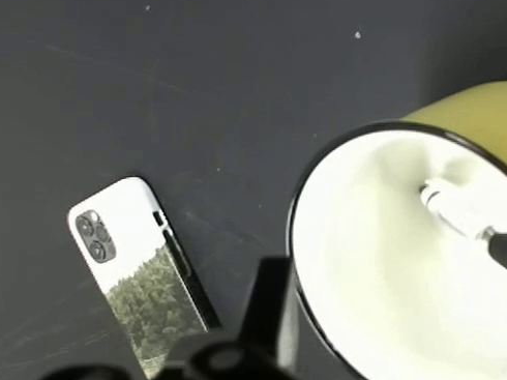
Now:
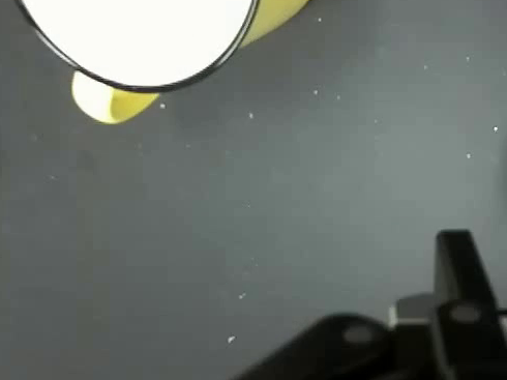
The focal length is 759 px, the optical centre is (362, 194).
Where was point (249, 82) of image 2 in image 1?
out of view
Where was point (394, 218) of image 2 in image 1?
out of view
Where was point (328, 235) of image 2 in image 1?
out of view
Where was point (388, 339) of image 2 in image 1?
on the gripper
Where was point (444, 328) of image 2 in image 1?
on the gripper
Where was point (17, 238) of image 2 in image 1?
out of view
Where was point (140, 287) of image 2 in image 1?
out of view
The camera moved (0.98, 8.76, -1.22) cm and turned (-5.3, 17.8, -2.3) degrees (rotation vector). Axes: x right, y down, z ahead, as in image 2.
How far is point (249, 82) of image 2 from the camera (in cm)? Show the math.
In image 1: out of view, so can't triangulate
Depth ≈ 34.7 cm
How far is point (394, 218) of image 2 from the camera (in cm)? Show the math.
In image 1: out of view, so can't triangulate
Depth ≈ 35.6 cm
